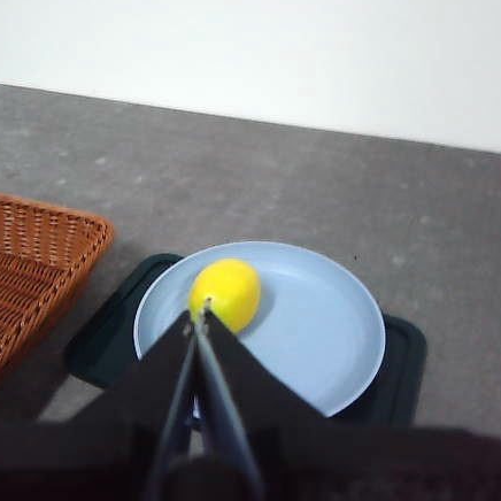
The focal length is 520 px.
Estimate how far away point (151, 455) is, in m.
0.071
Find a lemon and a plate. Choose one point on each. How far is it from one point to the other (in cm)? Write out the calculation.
Lemon: at (226, 285), depth ≈ 41.7 cm
Plate: at (316, 329), depth ≈ 43.5 cm
Gap in the image plane ≈ 8.6 cm
Depth gap = 43.5 − 41.7 = 1.8 cm
Straight-line distance = √(gap in the image plane² + depth gap²) = √(8.6² + 1.8²) = 8.8 cm
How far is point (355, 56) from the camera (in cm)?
69.8
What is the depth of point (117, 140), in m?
0.777
